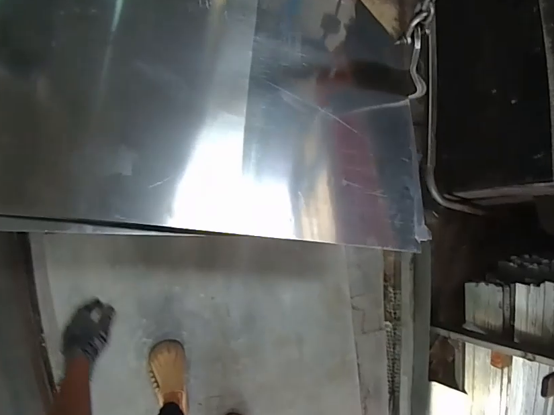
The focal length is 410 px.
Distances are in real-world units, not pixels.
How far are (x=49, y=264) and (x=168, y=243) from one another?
38.9 centimetres

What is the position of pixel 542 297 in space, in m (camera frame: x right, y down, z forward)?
(0.869, 0.273, 1.125)

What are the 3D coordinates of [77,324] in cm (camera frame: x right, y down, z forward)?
(-33.0, 18.0, 60.0)

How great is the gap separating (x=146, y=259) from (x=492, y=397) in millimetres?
1378

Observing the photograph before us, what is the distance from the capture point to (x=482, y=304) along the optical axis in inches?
56.31

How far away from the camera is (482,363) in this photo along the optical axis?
1.42 metres

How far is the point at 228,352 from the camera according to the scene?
4.181 ft

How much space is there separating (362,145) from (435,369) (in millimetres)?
1078

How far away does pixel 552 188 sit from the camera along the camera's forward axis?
3.384ft

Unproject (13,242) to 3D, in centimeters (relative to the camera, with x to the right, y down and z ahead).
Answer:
(-77.8, 7.6, 103.4)

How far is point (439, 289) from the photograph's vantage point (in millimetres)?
1620

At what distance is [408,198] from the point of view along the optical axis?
3.490ft

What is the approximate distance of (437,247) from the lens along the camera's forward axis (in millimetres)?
1675

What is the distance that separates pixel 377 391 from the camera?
150.3 cm

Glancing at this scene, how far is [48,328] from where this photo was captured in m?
1.12
